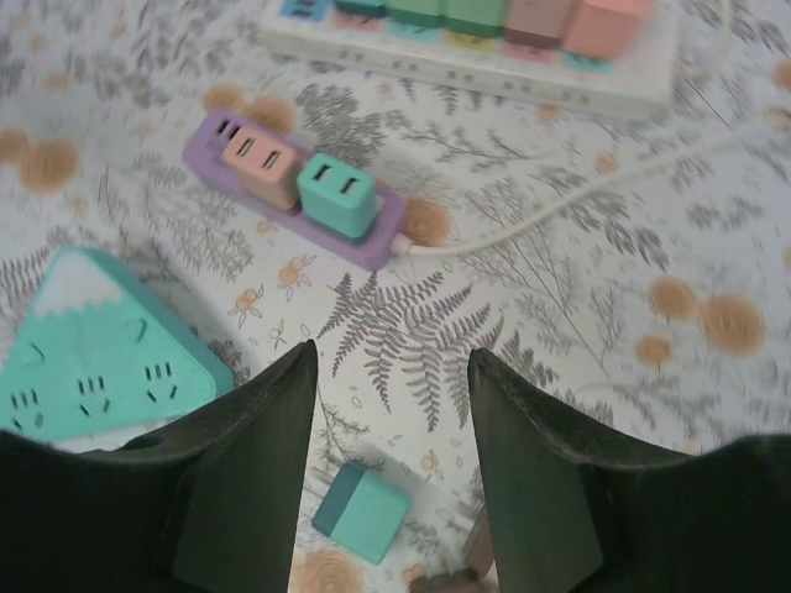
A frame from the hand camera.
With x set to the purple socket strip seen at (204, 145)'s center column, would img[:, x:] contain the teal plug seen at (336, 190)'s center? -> Yes
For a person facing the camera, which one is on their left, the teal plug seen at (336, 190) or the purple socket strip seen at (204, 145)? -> The teal plug
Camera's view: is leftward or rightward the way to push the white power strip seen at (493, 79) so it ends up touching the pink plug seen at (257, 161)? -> Leftward
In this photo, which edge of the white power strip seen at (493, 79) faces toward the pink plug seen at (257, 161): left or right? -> Left
